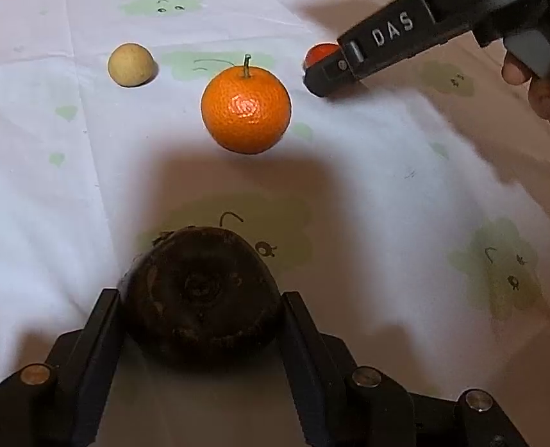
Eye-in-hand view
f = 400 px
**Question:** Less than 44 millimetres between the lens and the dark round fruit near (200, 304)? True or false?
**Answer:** false

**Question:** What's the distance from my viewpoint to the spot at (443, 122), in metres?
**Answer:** 0.232 metres

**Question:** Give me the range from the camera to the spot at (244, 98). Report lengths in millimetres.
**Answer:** 155 millimetres

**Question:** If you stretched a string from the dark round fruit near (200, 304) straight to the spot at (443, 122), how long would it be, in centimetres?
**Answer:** 20.1 centimetres

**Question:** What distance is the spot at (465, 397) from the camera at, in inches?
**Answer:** 2.9 inches

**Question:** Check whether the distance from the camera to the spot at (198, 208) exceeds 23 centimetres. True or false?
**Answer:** false

